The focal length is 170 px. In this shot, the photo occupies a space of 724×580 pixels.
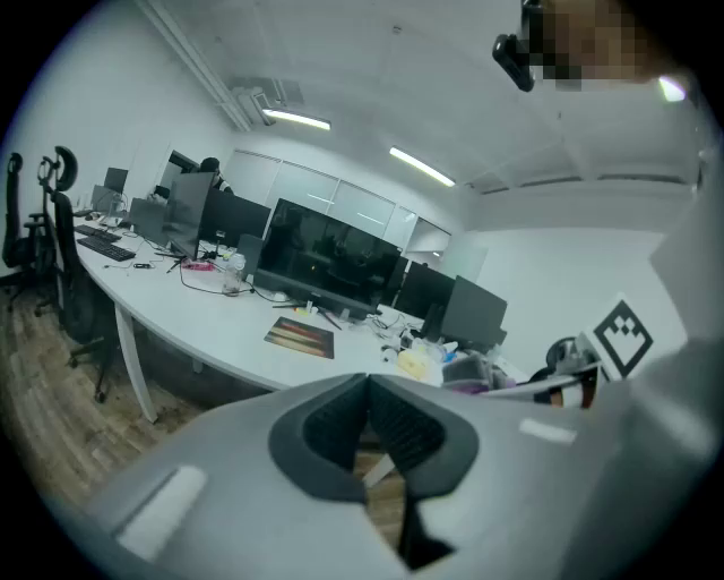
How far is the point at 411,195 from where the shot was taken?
10.674ft

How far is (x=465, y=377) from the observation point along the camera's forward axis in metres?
0.149

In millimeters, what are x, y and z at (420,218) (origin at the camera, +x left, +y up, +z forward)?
(-1167, 1522, 3409)

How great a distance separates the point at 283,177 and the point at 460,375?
390.8 centimetres

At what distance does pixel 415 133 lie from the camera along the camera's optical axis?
7.650 ft

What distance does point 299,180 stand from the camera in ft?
9.441

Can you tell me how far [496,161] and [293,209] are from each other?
3467 millimetres

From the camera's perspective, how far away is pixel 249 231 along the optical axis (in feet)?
3.709

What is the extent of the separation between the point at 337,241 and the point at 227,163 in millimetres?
4099

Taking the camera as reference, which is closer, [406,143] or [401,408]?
[401,408]

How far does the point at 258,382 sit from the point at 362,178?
3639mm

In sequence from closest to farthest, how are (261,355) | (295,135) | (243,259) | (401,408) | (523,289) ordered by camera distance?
(401,408) < (261,355) < (243,259) < (523,289) < (295,135)

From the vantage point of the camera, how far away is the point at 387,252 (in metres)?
0.802

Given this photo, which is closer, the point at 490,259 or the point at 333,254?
the point at 333,254

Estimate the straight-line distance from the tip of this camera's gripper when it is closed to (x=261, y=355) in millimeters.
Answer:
446

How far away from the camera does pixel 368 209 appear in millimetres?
3201

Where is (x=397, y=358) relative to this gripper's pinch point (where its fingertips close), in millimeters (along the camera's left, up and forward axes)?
(-118, -223, 533)

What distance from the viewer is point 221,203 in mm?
903

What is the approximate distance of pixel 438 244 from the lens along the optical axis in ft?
11.872

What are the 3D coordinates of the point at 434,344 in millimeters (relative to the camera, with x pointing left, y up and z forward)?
(-441, -357, 1014)

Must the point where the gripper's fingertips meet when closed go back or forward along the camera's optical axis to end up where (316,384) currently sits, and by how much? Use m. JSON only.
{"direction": "back", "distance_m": 0.024}

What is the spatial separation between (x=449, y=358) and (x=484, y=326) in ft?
1.569

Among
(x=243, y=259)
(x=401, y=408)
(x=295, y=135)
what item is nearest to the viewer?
(x=401, y=408)

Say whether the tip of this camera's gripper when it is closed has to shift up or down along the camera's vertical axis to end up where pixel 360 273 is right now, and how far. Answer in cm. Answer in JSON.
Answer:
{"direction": "up", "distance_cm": 12.7}

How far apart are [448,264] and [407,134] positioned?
2.779 metres

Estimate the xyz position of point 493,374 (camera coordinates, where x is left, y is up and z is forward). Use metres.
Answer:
(-0.133, -0.089, 0.141)

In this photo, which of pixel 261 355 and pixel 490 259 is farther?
pixel 490 259
